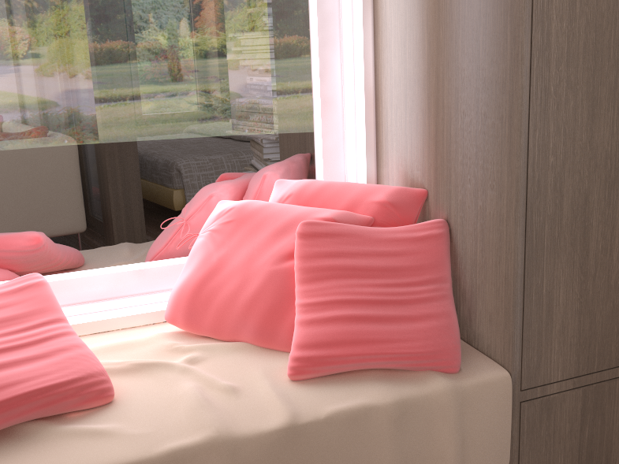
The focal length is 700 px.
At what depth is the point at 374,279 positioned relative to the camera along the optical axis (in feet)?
4.69

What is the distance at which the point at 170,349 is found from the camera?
1.52m

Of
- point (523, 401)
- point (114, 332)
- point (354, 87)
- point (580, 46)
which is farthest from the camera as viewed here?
point (354, 87)

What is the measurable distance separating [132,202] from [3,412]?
2.26 ft

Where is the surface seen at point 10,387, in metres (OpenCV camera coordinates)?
(-0.50, 0.26, 1.21)

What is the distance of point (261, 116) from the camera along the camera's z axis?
182cm

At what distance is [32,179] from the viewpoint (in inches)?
65.6

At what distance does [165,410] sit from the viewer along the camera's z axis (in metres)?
1.27

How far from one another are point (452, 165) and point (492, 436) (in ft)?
1.83

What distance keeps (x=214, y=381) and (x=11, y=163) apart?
0.73 metres

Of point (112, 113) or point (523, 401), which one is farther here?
point (112, 113)

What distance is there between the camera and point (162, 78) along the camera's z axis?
1719 millimetres

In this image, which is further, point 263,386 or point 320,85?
point 320,85

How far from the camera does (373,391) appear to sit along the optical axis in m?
1.30

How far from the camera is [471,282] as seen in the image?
1465 mm

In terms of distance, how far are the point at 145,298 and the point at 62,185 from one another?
1.11 feet

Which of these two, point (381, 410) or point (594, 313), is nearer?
point (381, 410)

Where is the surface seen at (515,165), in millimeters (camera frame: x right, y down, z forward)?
(379, -123, 1271)

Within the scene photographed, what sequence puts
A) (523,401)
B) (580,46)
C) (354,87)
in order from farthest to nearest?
(354,87), (523,401), (580,46)

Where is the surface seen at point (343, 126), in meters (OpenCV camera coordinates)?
(0.09, -0.29, 1.89)

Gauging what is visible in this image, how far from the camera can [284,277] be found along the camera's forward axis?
4.91 ft

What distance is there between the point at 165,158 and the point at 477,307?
847 millimetres

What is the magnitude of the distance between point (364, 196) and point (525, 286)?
1.47 ft
